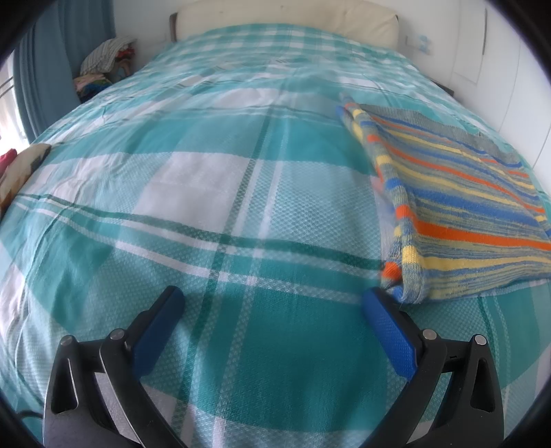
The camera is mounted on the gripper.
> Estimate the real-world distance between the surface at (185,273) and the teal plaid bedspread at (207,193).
Roughly 5.9 cm.
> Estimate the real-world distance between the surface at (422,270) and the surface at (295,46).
Roughly 125.5 cm.
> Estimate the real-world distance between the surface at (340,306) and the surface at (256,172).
Roughly 10.7 cm.
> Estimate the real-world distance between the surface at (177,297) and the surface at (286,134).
Roughly 16.3 cm.
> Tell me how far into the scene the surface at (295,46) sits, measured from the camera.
About 83.3 cm from the camera.
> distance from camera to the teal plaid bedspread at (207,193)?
It's 13.8 cm away.
